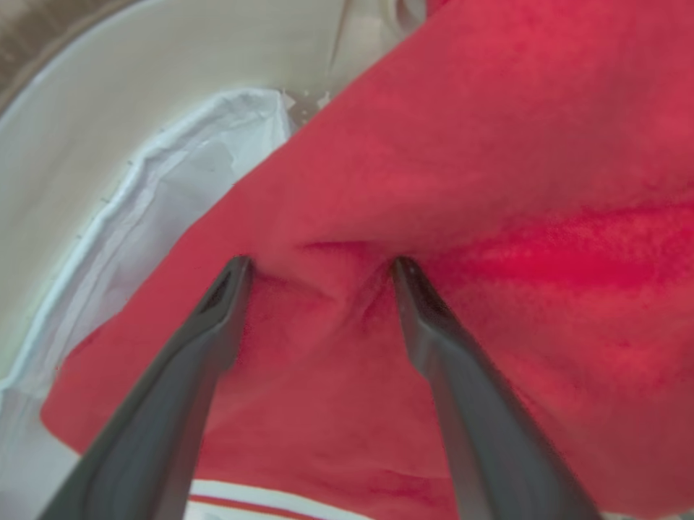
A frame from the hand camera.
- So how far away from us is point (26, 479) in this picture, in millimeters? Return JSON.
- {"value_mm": 91}
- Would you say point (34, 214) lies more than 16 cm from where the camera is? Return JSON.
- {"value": false}
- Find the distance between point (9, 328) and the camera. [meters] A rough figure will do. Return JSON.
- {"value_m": 0.07}
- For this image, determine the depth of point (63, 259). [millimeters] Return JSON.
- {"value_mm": 82}
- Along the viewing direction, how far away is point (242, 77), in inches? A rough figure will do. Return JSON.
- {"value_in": 4}
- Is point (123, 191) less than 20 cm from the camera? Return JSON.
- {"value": true}
